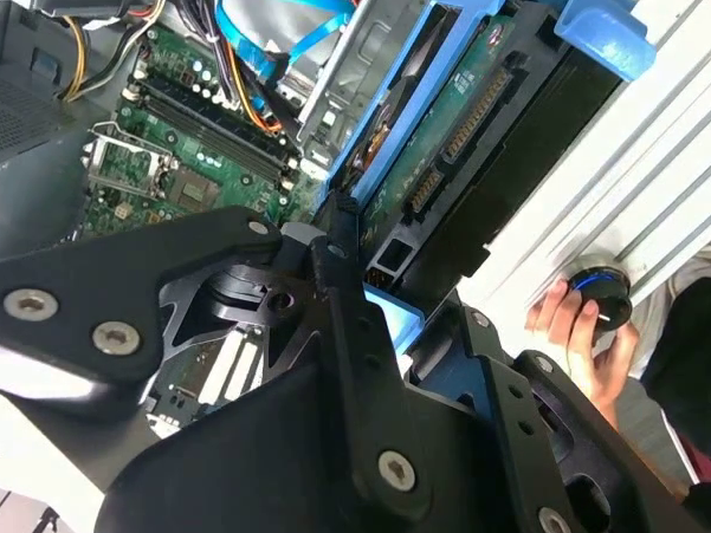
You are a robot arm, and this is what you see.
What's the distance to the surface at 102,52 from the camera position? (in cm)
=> Close to 38.8 centimeters.
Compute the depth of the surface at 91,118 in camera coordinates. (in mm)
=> It's roughly 395 millimeters from the lens.
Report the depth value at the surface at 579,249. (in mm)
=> Approximately 469 millimeters.
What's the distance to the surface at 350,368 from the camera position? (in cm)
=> 7.7 centimeters or so.
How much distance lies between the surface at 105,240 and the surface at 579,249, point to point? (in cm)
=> Around 47.0 centimeters.
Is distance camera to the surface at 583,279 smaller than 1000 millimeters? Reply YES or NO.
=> YES
